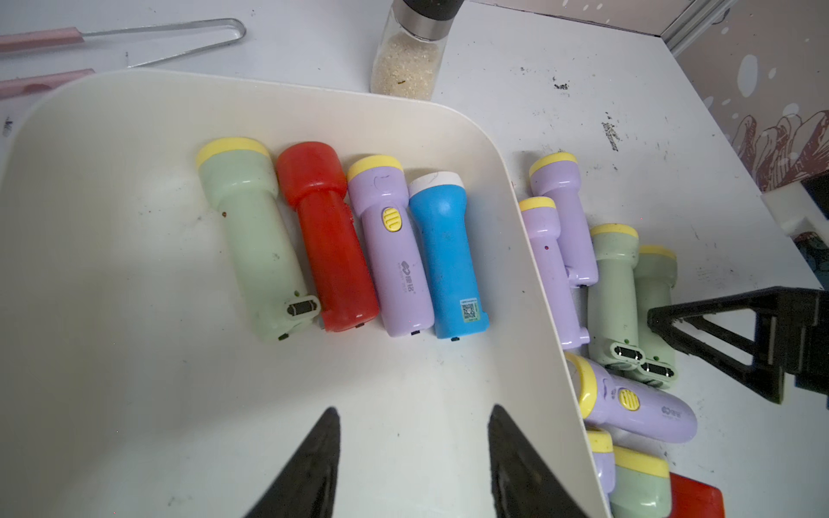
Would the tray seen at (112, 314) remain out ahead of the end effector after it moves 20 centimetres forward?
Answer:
Nope.
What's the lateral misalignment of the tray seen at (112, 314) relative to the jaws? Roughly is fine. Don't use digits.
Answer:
Left eighteen centimetres.
